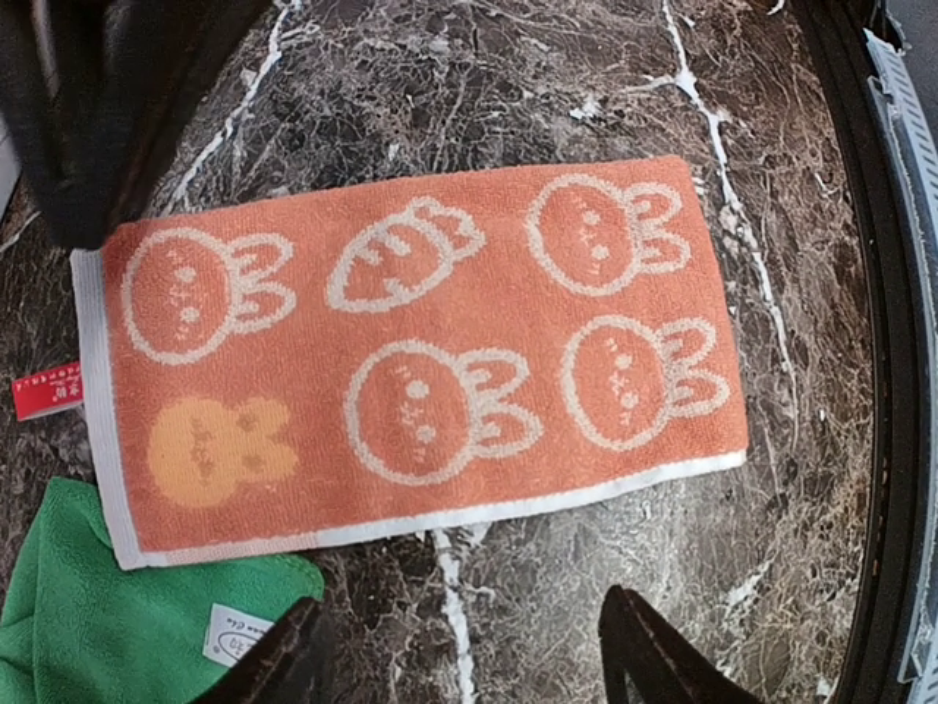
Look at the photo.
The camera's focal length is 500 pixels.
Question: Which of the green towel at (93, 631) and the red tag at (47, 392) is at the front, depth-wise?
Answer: green towel

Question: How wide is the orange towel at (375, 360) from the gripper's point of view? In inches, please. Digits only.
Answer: 5.0

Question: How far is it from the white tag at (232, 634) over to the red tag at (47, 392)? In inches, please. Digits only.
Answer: 5.2

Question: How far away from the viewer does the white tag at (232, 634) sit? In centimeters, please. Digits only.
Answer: 15.8

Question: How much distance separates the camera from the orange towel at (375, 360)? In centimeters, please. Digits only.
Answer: 17.3

